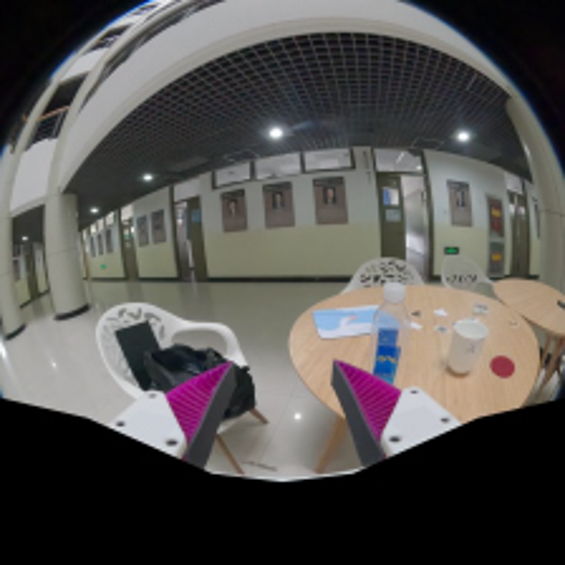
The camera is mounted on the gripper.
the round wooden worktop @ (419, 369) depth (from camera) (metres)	0.4
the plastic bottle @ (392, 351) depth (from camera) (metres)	0.3
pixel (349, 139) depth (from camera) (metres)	3.0
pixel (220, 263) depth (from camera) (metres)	4.9
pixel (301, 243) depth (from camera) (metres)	4.2
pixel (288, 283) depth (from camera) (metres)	4.4
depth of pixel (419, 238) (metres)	3.6
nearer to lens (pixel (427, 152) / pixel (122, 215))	pixel (427, 152)
